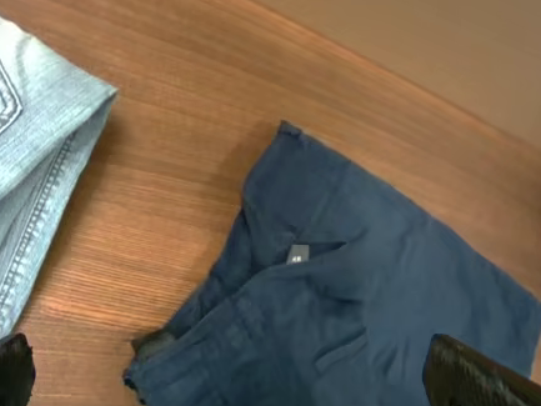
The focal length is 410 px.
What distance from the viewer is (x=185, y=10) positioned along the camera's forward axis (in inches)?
16.72

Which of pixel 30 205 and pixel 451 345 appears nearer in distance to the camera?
pixel 451 345

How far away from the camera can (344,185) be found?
0.480 meters

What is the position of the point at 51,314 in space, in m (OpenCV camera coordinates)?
(-0.170, 0.086, 0.297)

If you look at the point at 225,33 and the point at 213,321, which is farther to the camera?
the point at 225,33

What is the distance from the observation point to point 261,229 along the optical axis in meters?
0.409

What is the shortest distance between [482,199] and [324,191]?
0.934ft

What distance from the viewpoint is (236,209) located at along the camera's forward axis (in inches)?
15.86

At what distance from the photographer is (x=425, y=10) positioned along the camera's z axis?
18.31 inches

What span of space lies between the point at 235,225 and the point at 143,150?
11.3 centimetres

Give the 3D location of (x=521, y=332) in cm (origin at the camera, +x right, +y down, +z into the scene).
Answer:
(34.5, 18.0, 58.7)

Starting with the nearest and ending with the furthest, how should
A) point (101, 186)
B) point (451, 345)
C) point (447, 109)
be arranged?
point (451, 345) < point (101, 186) < point (447, 109)

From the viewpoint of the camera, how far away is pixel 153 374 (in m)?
0.312

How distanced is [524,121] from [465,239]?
0.224 meters

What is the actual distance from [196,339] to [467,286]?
1.254ft

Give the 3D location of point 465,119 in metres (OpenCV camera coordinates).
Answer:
(0.288, -0.124, 0.633)

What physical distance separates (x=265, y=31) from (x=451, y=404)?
45.6cm

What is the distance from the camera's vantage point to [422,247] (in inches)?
20.63

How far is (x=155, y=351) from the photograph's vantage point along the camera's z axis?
321 millimetres

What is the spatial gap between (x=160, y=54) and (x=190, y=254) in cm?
20.1

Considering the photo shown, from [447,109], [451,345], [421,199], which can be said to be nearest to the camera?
[451,345]

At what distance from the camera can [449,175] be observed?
582 mm
